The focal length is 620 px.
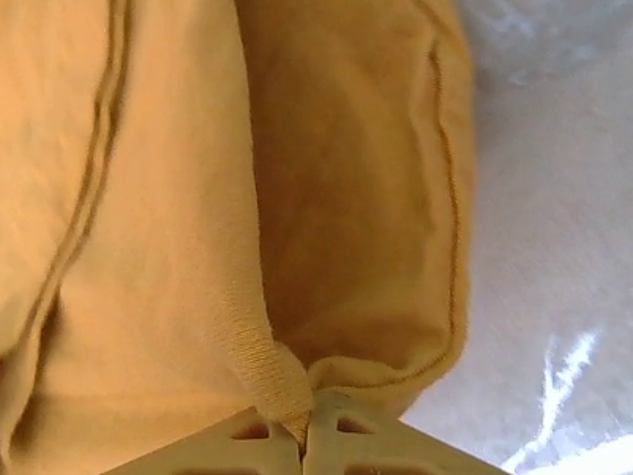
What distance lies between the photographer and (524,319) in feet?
0.464

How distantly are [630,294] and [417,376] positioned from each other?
48mm

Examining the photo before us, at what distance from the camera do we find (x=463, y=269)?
0.140 m

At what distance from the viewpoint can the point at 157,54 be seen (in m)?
0.151

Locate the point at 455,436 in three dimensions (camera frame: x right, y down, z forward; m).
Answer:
(0.034, 0.048, 0.154)

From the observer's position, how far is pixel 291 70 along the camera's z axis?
15.1 centimetres

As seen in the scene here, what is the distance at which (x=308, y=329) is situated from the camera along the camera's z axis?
0.497ft

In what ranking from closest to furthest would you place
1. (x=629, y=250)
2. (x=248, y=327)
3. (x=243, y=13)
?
(x=248, y=327)
(x=629, y=250)
(x=243, y=13)

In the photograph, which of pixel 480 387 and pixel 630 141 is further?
pixel 480 387

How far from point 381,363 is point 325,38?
0.076m

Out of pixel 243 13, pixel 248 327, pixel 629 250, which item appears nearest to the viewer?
pixel 248 327

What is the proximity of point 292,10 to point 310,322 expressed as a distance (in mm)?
76

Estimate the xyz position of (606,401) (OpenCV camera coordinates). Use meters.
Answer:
(0.063, 0.036, 0.138)

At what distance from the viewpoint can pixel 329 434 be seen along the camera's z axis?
8.3cm

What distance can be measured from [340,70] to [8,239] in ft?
0.384

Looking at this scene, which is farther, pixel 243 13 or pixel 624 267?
pixel 243 13

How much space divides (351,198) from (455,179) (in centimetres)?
2.6

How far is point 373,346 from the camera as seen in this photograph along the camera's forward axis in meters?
0.145

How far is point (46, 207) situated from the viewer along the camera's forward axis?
180 mm

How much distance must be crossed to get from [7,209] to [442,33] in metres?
0.140

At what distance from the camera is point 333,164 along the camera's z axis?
0.150 metres

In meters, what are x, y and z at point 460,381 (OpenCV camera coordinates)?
(0.034, 0.034, 0.150)
